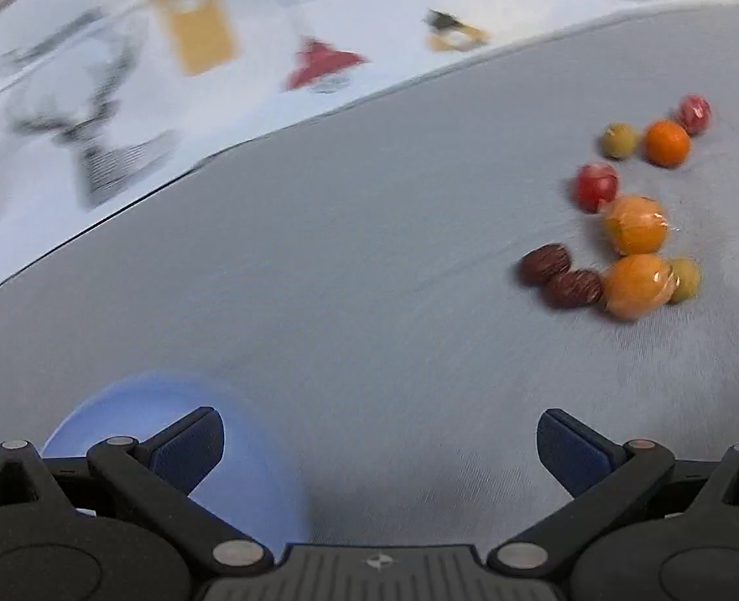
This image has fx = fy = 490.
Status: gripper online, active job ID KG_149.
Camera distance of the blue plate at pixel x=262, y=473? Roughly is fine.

Around 24 cm.

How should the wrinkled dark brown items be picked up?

Close the fingers gently around one at a time, taking care not to push the orange item beside them.

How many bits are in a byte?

Eight bits

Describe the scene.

A black two-fingered gripper is held open above a grey cloth surface. Small round fruit-like items in red, orange, yellow-green and dark brown are clustered on the right, and a round blue dish sits at the lower left. A white material printed with a deer and other pictures runs along the top.

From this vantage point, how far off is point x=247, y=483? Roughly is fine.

Around 24 cm.

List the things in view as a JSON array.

["black gripper", "blue dish", "orange round fruits", "red round fruits", "yellow-green round fruits", "wrinkled dark brown fruits", "grey cloth surface", "white printed material"]

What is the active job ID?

KG_149

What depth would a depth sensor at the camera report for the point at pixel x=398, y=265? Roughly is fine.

Around 30 cm.

